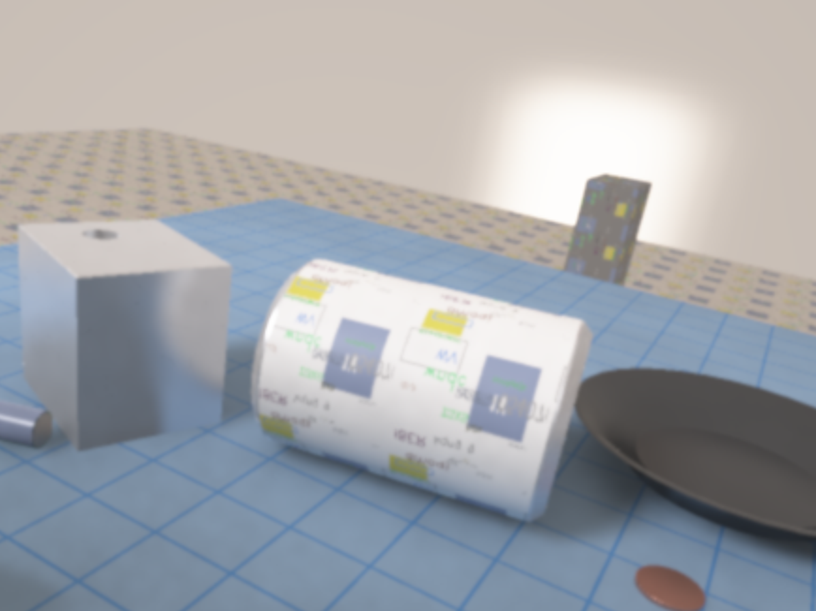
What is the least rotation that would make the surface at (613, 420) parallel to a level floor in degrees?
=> 31
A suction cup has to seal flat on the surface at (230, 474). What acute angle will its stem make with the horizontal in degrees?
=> 90
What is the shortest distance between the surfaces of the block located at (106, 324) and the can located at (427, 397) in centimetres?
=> 2.4
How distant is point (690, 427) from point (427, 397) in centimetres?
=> 18.0
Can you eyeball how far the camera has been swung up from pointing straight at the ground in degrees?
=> 72
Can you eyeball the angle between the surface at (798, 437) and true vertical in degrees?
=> 59
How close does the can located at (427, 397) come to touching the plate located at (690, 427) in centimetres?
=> 1.0
